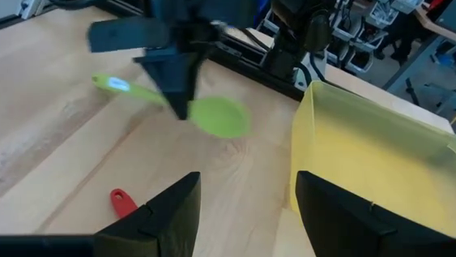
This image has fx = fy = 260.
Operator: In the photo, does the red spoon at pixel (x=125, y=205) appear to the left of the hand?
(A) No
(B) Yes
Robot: B
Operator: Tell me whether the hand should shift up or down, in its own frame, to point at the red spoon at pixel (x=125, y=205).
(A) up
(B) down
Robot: B
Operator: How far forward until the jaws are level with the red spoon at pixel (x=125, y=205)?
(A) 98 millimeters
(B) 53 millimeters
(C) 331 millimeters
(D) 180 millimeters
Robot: A
